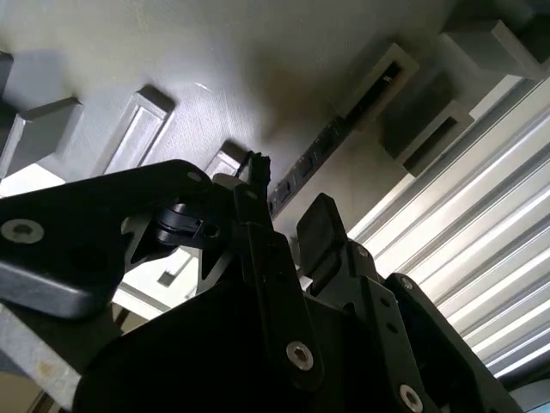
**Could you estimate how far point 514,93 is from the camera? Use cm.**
16.9 centimetres.

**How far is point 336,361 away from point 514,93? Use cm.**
17.0 centimetres.

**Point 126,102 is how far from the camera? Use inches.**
6.6 inches.

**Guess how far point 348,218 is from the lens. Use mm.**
197 millimetres.

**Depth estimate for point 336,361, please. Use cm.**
7.3 centimetres.

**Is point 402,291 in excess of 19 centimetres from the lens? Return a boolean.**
False

